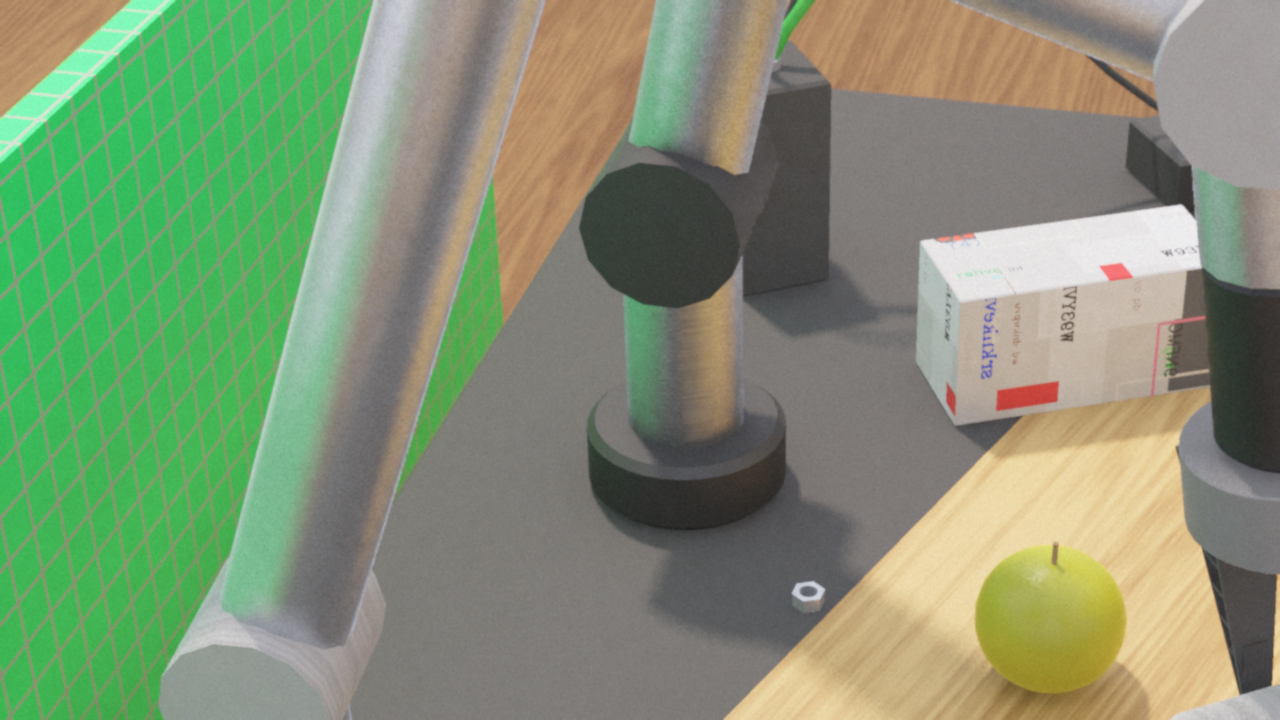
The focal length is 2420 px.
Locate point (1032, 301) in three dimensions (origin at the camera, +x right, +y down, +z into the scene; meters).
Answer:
(0.187, -0.028, 1.152)

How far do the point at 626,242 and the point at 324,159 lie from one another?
1.110ft

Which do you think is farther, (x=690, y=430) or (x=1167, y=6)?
(x=690, y=430)

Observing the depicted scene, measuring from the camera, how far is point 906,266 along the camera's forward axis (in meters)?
1.31

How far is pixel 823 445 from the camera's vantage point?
1.17 meters

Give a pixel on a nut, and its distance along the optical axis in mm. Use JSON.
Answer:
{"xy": [808, 597], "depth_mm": 1059}

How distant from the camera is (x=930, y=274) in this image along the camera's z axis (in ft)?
3.88

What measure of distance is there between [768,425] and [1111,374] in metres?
0.18

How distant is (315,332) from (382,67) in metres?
0.10

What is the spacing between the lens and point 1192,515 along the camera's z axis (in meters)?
0.76

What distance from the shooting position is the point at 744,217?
3.413 feet

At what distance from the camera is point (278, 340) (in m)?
1.30

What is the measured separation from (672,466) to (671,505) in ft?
0.06

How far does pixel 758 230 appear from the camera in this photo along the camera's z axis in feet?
4.18

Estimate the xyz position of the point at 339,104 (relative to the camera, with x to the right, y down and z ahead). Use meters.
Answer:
(-0.167, -0.142, 1.345)

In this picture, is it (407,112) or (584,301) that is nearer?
(407,112)

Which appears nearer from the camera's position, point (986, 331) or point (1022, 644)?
point (1022, 644)

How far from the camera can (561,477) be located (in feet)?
3.79
